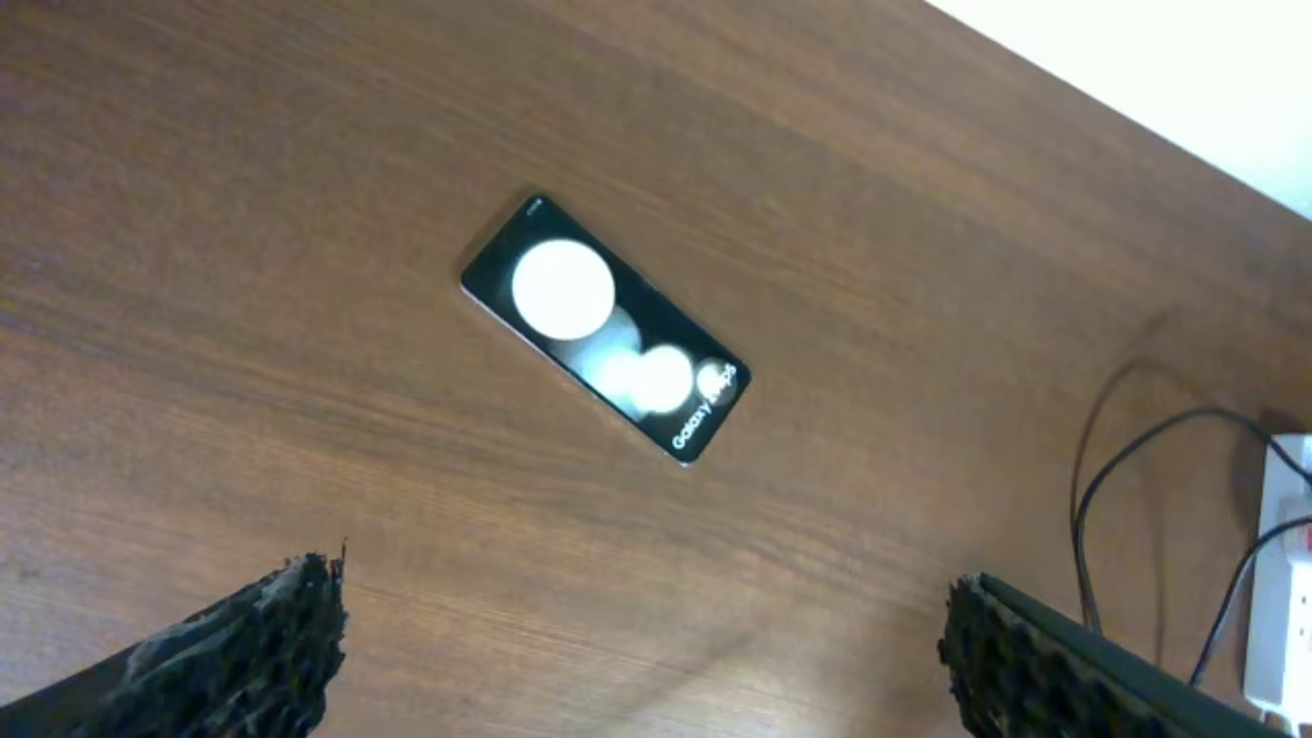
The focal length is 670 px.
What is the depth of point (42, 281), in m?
0.305
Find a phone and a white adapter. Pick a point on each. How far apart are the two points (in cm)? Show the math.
Phone: pixel (548, 279), depth ~ 36.7 cm
White adapter: pixel (1278, 665), depth ~ 47.2 cm
Offset in the image plane ~ 56.7 cm
Depth offset = 47.2 - 36.7 = 10.5 cm
Straight-line distance = sqrt(offset in the image plane**2 + depth offset**2) = sqrt(56.7**2 + 10.5**2) = 57.7 cm
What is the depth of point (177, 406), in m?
0.314
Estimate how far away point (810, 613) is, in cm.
39.4
